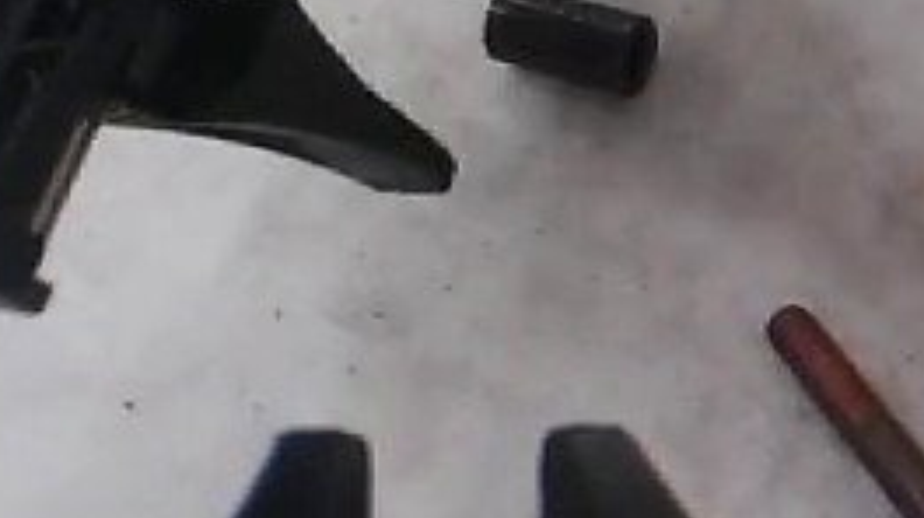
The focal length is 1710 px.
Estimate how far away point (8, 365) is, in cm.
40.0
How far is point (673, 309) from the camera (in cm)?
34.0
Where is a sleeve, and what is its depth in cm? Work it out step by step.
Pixel: (572, 43)
Opposite edges: (488, 21), (655, 62)
Size in the image = √((655 − 488)² + (62 − 21)²) = 172 px
True size ≈ 3.7 cm
Depth = focal length × true size ÷ size in the image = 1710 × 3.7 ÷ 172 = 36.8 cm
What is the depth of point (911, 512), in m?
0.30
